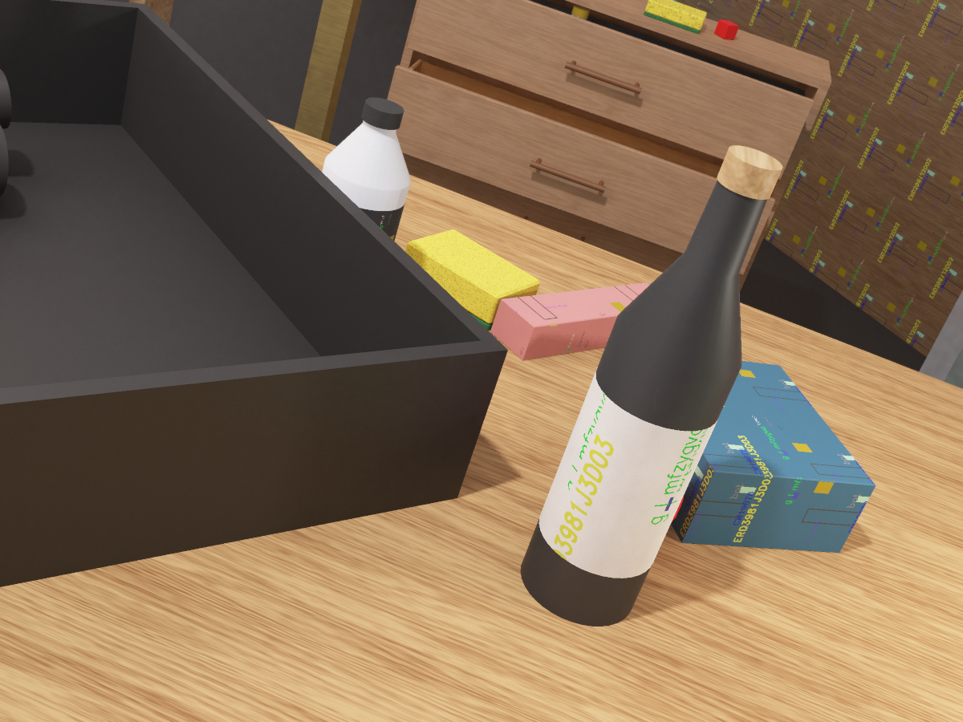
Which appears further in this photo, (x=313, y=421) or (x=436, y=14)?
(x=436, y=14)

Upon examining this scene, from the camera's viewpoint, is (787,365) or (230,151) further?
(787,365)

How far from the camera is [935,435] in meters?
1.139

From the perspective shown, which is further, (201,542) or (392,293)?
(392,293)

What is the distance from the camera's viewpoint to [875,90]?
3.527m

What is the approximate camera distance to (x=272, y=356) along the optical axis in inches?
36.49

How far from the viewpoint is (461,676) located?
70.1cm

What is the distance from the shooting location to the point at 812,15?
369.0 centimetres

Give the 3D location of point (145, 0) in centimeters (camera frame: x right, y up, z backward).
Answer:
(-101.8, 109.3, -378.2)

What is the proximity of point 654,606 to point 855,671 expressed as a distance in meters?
0.137

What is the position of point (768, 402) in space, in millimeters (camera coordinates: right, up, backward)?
(219, -32, -955)

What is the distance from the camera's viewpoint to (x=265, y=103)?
3.669 meters

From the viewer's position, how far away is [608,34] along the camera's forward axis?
2095mm

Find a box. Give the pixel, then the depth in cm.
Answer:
(772, 473), 86.3 cm

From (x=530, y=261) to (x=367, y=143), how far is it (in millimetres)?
313

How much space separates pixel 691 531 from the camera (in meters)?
0.871

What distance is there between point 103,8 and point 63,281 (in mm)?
330

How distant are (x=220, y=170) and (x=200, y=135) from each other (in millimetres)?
47
